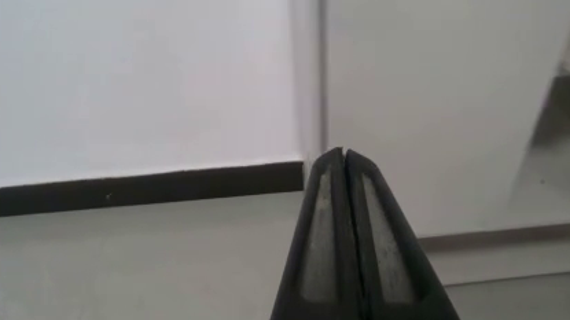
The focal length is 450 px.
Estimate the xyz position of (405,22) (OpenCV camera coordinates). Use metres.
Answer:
(0.106, -0.120, 0.394)

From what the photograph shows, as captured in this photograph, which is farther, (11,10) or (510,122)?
(11,10)

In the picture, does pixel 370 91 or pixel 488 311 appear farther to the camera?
pixel 488 311

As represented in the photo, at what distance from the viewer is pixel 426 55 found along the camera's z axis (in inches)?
16.32

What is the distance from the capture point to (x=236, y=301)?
26.25 inches

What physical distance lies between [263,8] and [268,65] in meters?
0.083

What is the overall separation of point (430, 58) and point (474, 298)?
41.1cm

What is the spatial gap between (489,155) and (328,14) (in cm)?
25.0

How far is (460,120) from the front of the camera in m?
0.461

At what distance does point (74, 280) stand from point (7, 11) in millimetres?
399

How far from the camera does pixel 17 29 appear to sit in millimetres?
636

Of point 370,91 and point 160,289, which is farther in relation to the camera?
point 160,289

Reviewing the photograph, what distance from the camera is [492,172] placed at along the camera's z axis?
50.9 centimetres

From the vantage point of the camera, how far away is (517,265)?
2.214ft

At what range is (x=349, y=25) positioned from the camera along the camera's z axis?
15.46 inches

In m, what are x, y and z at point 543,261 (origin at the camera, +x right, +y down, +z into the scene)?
(0.408, 0.160, 0.677)

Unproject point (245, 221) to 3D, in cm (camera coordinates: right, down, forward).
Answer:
(-6.8, 10.7, 77.6)

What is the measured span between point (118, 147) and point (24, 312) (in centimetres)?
28.6

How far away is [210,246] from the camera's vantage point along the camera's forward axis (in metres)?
0.742

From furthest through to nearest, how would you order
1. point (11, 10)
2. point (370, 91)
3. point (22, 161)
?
point (22, 161)
point (11, 10)
point (370, 91)

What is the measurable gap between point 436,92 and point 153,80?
16.94 inches

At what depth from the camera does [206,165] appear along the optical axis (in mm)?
782

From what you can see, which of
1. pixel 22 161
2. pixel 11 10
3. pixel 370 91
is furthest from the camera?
pixel 22 161
